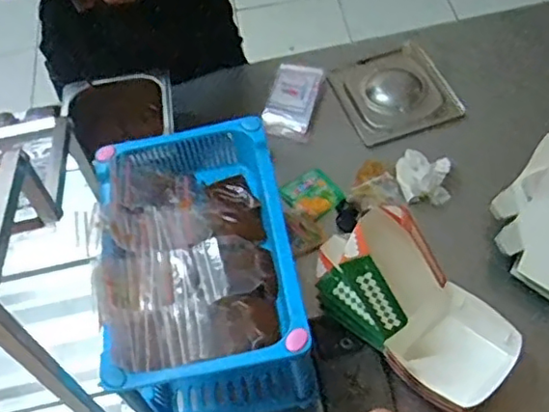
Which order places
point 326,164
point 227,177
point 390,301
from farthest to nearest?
point 326,164 > point 227,177 > point 390,301

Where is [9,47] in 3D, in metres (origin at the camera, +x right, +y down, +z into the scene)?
(-1.055, -0.623, 2.474)

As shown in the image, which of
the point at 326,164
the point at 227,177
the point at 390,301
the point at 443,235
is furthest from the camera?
the point at 326,164

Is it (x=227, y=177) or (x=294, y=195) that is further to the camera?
(x=294, y=195)

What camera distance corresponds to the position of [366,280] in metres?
0.649

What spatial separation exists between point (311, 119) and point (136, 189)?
0.342 meters

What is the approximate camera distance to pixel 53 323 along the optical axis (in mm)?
809

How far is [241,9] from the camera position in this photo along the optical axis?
96.16 inches

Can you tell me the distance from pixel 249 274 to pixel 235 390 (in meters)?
0.157

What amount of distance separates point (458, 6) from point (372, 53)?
68.44 inches

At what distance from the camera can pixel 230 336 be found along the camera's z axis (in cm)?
60.8

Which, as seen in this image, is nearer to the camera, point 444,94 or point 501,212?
point 501,212

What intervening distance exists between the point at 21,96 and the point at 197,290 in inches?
86.93

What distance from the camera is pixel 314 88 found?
3.220 feet

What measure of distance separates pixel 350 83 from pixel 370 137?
0.104 meters

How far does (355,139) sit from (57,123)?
452 mm

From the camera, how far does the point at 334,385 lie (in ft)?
2.332

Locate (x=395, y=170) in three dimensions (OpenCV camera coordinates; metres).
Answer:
(0.169, -0.048, 0.877)

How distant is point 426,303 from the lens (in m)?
0.722

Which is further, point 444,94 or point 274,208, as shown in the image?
point 444,94

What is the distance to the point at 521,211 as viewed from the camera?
804mm

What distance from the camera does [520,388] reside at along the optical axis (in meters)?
0.737

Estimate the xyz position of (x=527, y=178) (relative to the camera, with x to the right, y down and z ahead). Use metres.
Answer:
(0.332, -0.035, 0.824)
